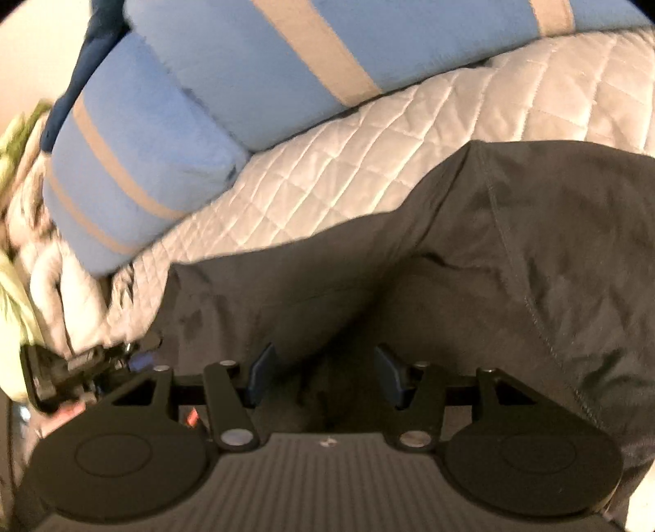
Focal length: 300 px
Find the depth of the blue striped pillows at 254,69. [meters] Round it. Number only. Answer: 0.26
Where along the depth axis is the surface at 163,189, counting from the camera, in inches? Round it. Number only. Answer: 17
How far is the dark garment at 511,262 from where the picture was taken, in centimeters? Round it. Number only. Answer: 14
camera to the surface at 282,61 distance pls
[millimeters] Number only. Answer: 244
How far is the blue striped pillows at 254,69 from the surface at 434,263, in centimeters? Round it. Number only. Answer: 26
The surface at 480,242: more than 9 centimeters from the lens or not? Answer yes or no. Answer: yes
